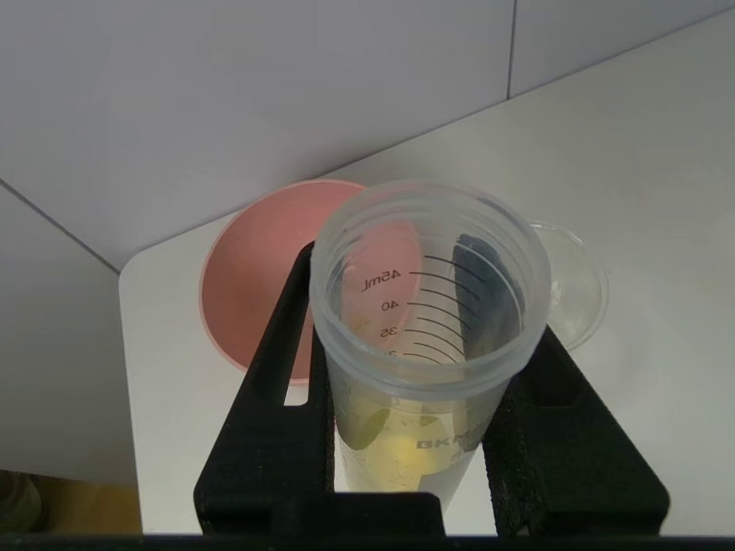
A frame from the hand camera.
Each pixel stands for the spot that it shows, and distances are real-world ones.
What is the distance between the spot at (x=280, y=23) and the spot at (x=524, y=438), measured point to point? Answer: Close to 320 millimetres.
What's the distance to the spot at (x=280, y=23) from the camera position? Answer: About 319 millimetres.
How far from the camera would you say the spot at (x=138, y=227) is? Answer: Depth: 426 millimetres.
The spot at (x=604, y=438) vs the spot at (x=135, y=504), which is nearer the lens? Answer: It's the spot at (x=604, y=438).
